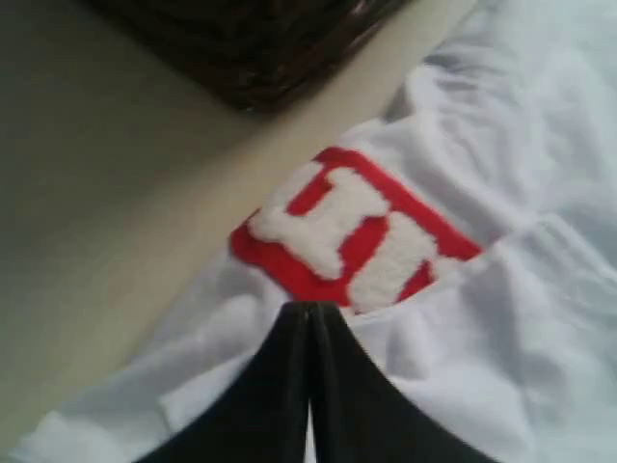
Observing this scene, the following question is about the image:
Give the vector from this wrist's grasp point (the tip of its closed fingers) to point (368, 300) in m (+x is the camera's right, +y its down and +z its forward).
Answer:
(0.020, -0.001, 0.044)

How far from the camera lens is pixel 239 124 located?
24.3cm

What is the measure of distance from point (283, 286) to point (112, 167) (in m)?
0.116

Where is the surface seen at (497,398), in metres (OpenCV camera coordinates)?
(0.059, 0.059, 0.149)

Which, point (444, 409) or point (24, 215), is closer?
point (444, 409)

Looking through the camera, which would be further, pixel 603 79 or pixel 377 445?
pixel 603 79

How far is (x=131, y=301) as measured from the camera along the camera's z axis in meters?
0.194

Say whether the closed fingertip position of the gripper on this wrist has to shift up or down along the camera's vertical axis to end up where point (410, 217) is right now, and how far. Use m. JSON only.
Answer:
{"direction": "up", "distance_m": 0.029}

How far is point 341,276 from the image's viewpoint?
165 millimetres

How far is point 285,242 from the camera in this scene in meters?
0.169

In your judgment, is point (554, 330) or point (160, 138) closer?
point (554, 330)

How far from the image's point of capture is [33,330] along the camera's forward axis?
186 mm

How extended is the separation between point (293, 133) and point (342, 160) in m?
0.061

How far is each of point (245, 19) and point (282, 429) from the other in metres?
0.176

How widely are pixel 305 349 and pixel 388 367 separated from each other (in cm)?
7.2

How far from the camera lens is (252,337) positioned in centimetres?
15.8

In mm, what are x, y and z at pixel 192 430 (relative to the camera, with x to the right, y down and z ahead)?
(-16, 30, 66)

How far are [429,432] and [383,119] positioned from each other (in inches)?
6.88

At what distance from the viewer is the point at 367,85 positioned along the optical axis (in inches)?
10.36

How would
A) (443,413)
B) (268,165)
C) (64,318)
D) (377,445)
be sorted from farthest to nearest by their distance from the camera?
(268,165)
(64,318)
(443,413)
(377,445)

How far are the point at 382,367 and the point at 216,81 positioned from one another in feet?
0.513

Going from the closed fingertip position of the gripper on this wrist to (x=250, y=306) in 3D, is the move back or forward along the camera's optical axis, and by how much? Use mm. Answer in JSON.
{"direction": "forward", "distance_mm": 42}

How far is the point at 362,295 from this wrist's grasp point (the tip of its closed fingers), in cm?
4.7

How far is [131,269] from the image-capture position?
0.201 m

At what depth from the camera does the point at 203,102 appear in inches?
9.83

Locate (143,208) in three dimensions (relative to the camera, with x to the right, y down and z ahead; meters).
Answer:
(-0.074, -0.001, 0.216)

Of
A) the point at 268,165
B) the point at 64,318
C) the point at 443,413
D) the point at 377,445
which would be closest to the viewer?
the point at 377,445
